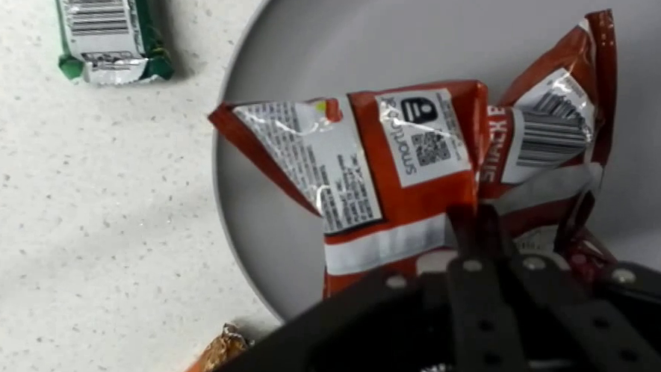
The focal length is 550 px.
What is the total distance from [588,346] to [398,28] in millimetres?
210

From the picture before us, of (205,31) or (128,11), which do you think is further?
(205,31)

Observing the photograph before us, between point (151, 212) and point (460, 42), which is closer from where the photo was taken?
point (460, 42)

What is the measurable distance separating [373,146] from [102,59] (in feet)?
0.51

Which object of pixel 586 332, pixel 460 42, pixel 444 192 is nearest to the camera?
pixel 586 332

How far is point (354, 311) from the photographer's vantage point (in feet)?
0.36

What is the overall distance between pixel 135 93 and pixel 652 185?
0.922ft

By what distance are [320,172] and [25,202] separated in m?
0.21

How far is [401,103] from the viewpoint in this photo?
0.16 meters

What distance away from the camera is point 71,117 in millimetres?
284

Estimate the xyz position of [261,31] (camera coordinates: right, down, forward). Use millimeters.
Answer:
(-32, -72, 257)

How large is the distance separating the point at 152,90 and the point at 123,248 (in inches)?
3.52

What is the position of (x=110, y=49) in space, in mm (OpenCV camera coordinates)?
(-98, -61, 251)

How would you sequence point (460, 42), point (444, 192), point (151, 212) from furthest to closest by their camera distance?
point (151, 212) > point (460, 42) > point (444, 192)

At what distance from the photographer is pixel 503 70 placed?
27.4 cm

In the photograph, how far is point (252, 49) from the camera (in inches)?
10.24

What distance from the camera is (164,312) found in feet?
1.05

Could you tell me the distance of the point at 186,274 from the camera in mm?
312

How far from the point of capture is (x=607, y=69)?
16.6 cm

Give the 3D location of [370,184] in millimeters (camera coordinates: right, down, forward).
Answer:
(12, 0, 162)

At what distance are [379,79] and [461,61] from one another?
43 mm

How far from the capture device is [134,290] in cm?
31.5
